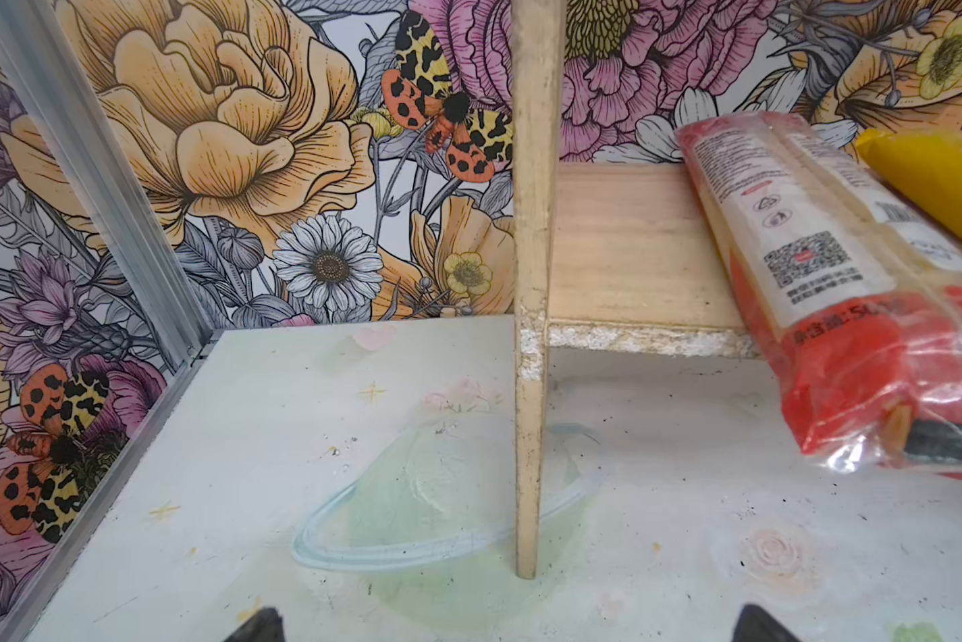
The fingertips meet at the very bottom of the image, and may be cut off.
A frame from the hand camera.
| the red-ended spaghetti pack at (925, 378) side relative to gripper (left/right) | Right |
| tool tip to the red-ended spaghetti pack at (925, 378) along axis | 4.4 cm |
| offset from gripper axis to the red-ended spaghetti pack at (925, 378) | Right by 11.0 cm, up by 3.4 cm |
